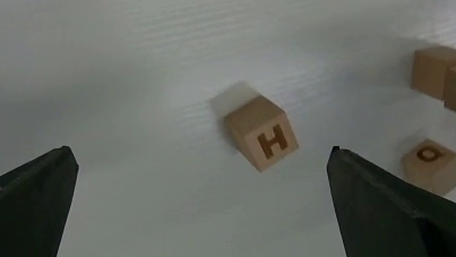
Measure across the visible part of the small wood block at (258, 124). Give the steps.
Real size ≈ 3.9 cm
Edge pixels: (246, 104), (280, 159)
Apparent size = √((280 - 246)² + (159 - 104)²) = 65 px
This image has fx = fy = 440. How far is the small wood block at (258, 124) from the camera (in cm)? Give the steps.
Depth = focal length × real size / apparent size = 440 × 3.9 / 65 = 26.4 cm
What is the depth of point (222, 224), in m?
0.306
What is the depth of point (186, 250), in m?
0.302
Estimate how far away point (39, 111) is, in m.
0.234
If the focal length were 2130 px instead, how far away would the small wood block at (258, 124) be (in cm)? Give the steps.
Depth = focal length × real size / apparent size = 2130 × 3.9 / 65 = 127.8 cm
